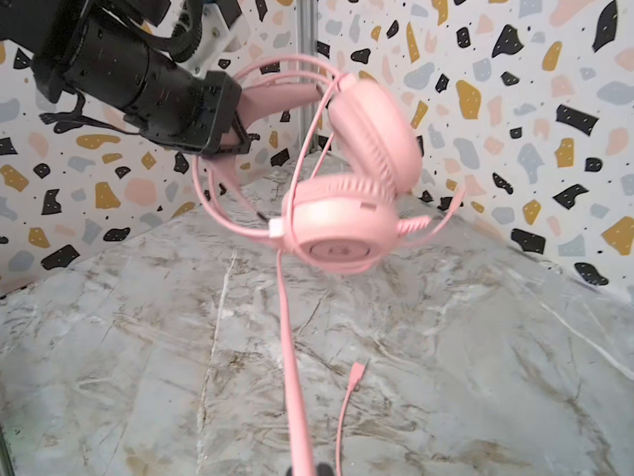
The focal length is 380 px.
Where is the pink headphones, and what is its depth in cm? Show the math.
Position in the image: (342, 228)
Edges: (300, 257), (371, 80)
Size in the image = √((371 - 300)² + (257 - 80)²) = 191 px
Physical size ≈ 15.2 cm
Distance = focal length · physical size / size in the image = 380 · 15.2 / 191 = 30.2 cm
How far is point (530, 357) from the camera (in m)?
0.490
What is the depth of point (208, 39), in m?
0.358
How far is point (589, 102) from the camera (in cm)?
51.2
